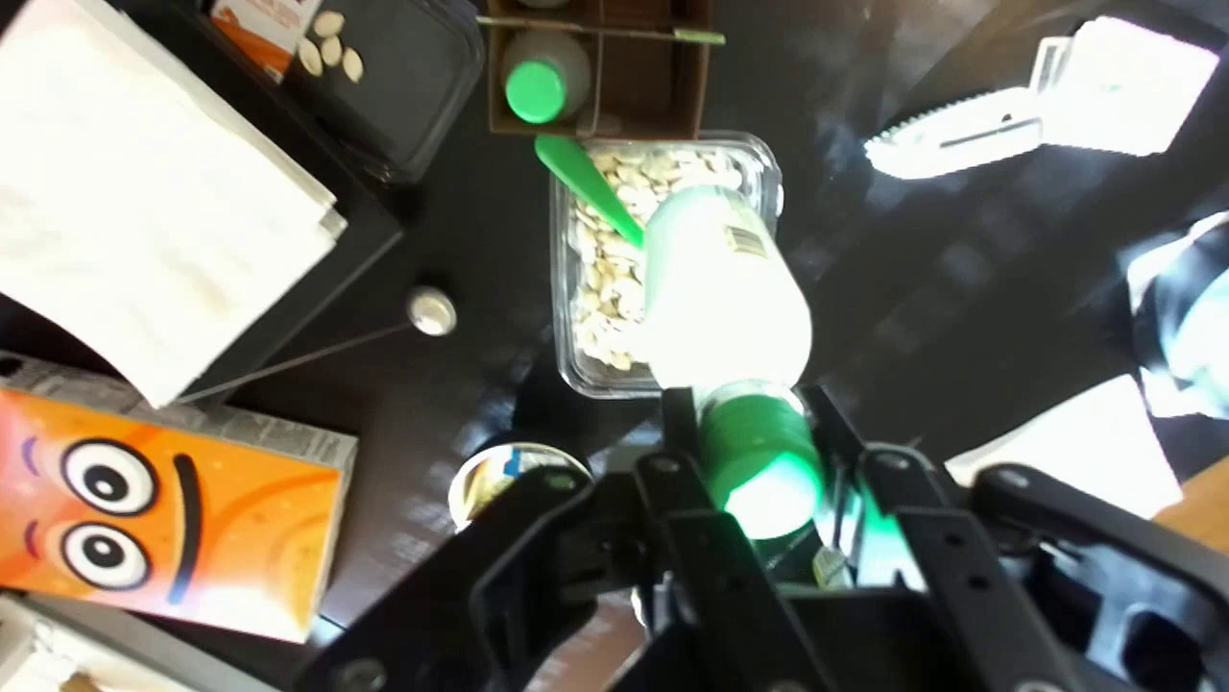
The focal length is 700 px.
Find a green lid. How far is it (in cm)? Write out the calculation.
Pixel: (535, 87)
Opposite edges: (535, 61), (535, 123)
Size in the image = 123 - 61 = 62 px
Real size: about 2.7 cm
Distance = focal length * real size / size in the image = 700 * 2.7 / 62 = 30.5 cm
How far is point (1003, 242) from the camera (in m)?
0.52
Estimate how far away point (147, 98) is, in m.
0.38
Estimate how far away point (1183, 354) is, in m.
0.52
